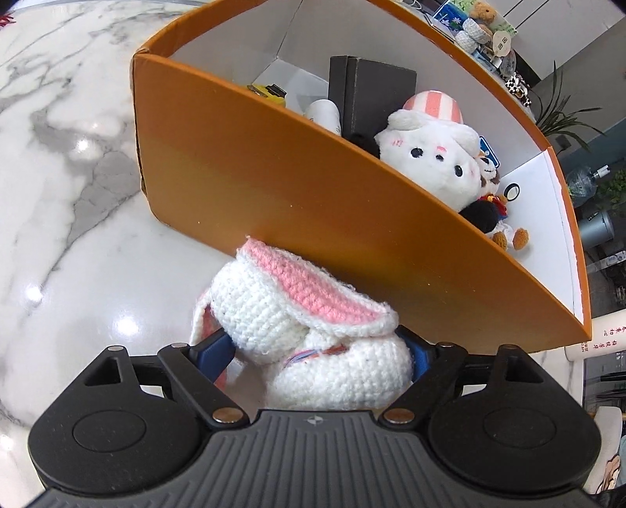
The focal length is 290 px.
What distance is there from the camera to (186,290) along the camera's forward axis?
0.494 ft

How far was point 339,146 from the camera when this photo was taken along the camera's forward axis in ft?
0.23

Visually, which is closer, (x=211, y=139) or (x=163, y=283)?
(x=211, y=139)

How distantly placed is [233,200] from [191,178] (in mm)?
19

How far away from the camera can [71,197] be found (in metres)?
0.14

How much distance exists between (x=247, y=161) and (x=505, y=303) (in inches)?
4.96

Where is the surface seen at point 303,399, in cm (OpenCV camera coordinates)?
(-0.3, 5.1, 9.9)

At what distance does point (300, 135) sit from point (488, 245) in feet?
0.23

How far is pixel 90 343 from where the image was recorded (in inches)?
4.71

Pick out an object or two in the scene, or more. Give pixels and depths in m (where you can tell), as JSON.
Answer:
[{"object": "cluttered shelf", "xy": [485, 27]}, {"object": "striped hat", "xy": [434, 105], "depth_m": 0.172}, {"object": "orange box", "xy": [273, 187], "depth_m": 0.095}, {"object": "white bottle", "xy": [324, 113], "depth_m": 0.186}, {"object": "dark box", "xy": [372, 93], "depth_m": 0.180}]

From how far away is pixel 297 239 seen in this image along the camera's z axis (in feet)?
0.39

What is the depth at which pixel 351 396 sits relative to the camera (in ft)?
0.31

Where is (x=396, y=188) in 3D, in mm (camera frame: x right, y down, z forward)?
(24, -20, 78)

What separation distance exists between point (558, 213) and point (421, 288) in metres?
0.19

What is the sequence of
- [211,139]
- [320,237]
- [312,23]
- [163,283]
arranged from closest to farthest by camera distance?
[211,139] → [320,237] → [163,283] → [312,23]

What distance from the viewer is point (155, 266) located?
0.15 meters

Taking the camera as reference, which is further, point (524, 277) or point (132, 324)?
point (132, 324)

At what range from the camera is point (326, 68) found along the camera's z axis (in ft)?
0.79
